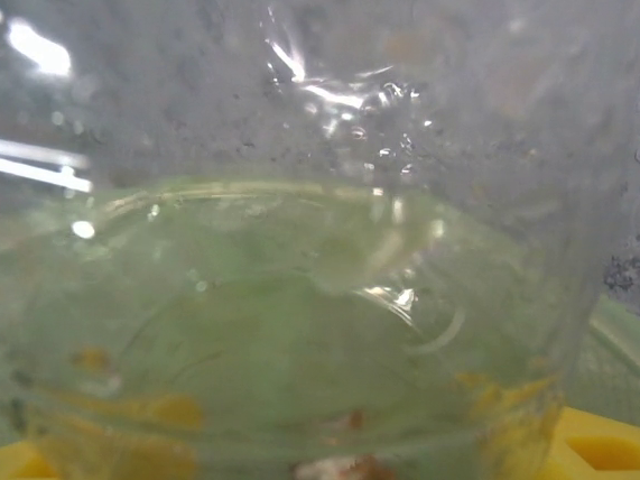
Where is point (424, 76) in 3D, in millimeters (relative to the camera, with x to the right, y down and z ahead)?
(83, -130, 348)

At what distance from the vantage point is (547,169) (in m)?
0.349

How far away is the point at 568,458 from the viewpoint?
6.0cm

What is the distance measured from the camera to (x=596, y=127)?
311mm

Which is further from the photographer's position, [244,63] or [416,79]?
[244,63]

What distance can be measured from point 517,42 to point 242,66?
0.791 ft

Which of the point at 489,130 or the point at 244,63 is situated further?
the point at 244,63

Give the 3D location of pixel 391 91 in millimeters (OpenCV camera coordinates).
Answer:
(61, -125, 369)

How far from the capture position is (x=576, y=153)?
0.330 meters

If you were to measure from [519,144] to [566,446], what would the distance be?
0.324 metres

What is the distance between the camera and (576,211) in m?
0.362

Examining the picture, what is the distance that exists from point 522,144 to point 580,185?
0.193ft

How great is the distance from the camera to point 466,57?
323 millimetres

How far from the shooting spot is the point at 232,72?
427mm

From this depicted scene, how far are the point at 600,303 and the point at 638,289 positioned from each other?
34 millimetres

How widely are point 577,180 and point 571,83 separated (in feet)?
0.269

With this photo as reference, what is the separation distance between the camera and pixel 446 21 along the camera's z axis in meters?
0.314

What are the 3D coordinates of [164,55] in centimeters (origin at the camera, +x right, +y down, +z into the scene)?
(-19.9, -23.5, 56.6)

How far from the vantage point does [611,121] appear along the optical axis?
303 millimetres

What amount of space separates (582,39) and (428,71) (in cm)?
10.6
